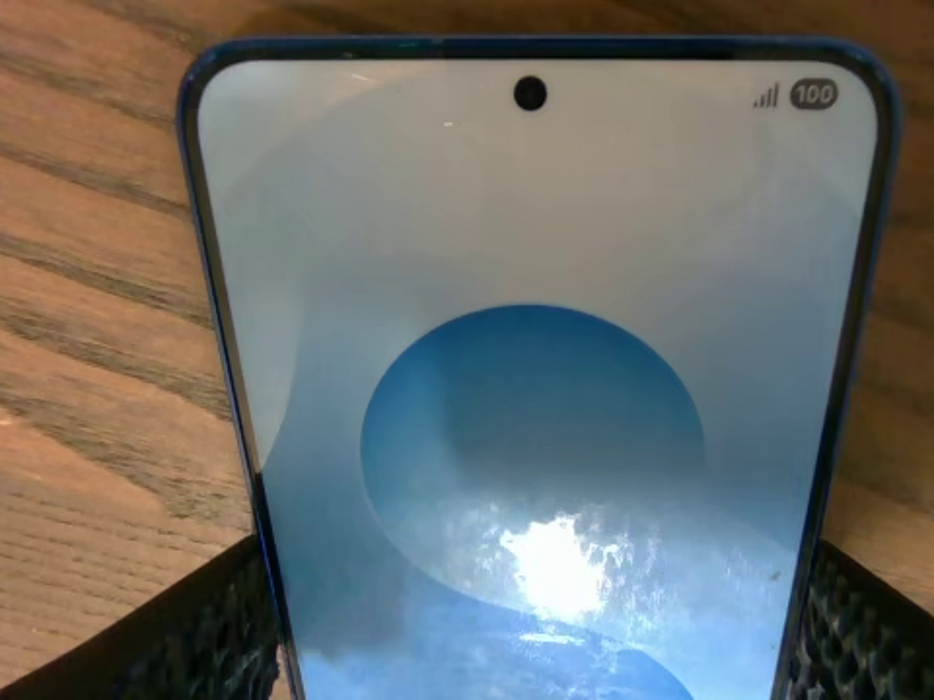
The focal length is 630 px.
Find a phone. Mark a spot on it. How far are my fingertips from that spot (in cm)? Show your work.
Where the fingertips would meet: at (537, 574), depth ≈ 9.5 cm
Phone: at (541, 230), depth ≈ 6.8 cm
Ahead = object depth - fingertip depth = 6.8 - 9.5 = -2.7 cm
Right of the fingertips ≈ 0.1 cm
Down from the fingertips ≈ -4.7 cm
Distance = sqrt(ahead^2 + right^2 + down^2) = sqrt((-2.7)^2 + 0.1^2 + (-4.7)^2) = 5.4 cm
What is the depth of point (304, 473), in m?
0.081
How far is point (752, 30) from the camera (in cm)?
7.0
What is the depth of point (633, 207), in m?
0.067
